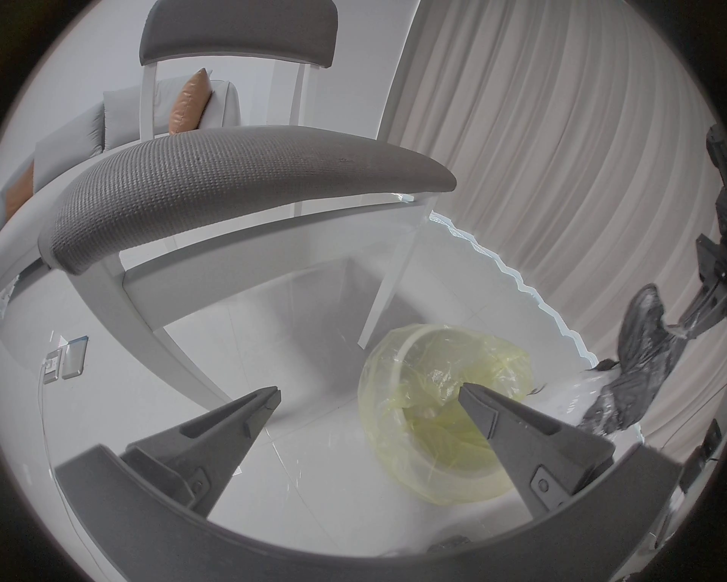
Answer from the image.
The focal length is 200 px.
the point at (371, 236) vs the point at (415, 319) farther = point at (415, 319)
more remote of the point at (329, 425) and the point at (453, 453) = point at (329, 425)
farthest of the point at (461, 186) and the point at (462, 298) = point at (461, 186)
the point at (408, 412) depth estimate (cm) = 20
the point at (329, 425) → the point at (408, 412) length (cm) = 25
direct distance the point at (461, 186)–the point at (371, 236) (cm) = 146
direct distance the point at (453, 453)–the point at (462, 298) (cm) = 72
